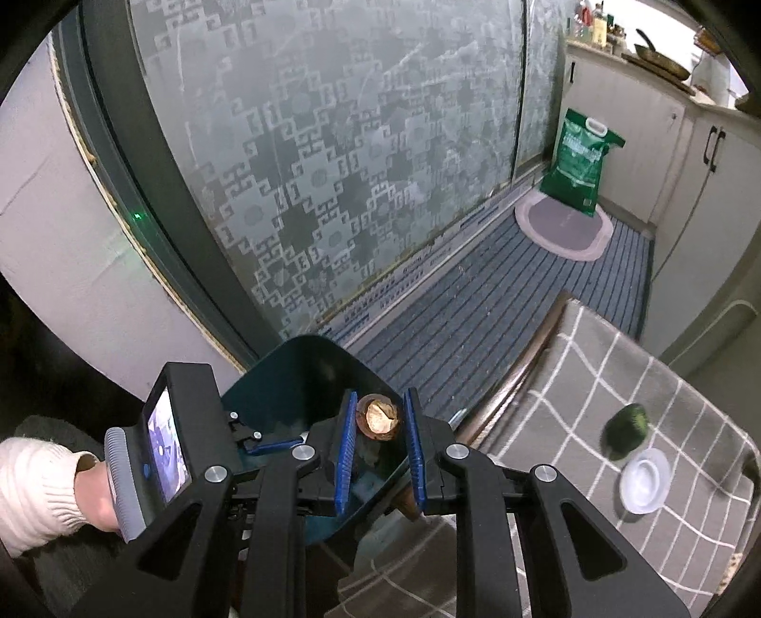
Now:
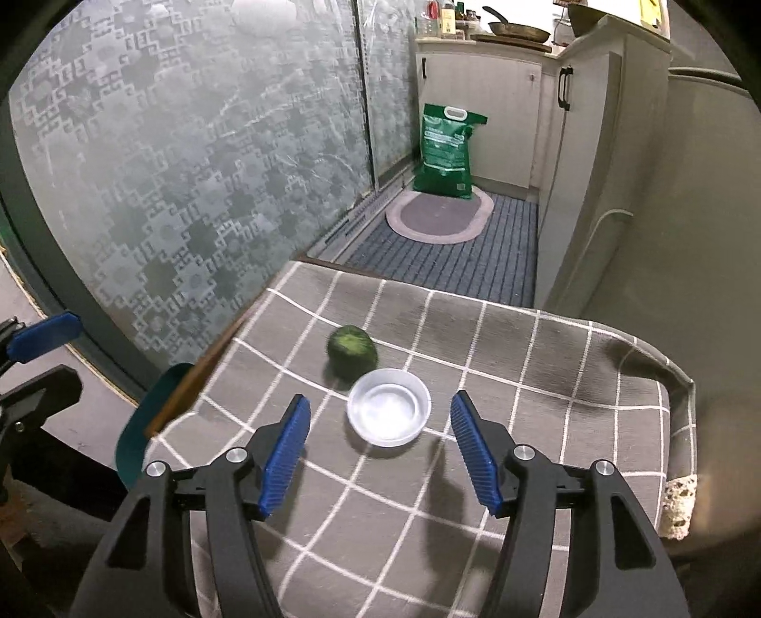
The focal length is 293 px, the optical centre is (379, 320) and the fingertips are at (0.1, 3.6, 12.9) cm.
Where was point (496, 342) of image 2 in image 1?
[699, 433]
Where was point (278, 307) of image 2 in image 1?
[571, 361]
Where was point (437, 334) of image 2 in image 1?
[673, 418]
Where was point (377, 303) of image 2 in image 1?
[643, 378]
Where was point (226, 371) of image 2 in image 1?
[523, 430]
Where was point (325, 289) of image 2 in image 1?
[605, 349]
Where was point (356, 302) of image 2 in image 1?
[627, 370]
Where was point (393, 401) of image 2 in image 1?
[644, 475]
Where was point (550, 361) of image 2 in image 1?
[719, 456]
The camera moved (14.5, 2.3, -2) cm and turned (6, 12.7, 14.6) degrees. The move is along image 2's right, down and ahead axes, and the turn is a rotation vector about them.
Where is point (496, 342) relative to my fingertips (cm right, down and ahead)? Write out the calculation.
Same point in image 1: (699, 433)
Lens distortion: too large to triangulate
Depth by eye ≈ 15.3 cm
Right of the camera ≈ 6.5 cm
Down from the camera ≈ 1.2 cm
Offset = (right, down, depth) - fingertips = (6.5, 1.2, 15.3) - (0.1, 3.6, 12.9) = (6.4, -2.4, 2.4) cm
Between the fingers? no
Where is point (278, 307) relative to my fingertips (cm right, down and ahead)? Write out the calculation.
Same point in image 1: (571, 361)
Lens distortion: too large to triangulate
Depth by eye ≈ 17.7 cm
Right of the camera ≈ -6.4 cm
Down from the camera ≈ -0.8 cm
Offset = (right, down, depth) - fingertips = (-6.4, -0.8, 17.7) - (0.1, 3.6, 12.9) = (-6.5, -4.4, 4.8) cm
Between the fingers? no
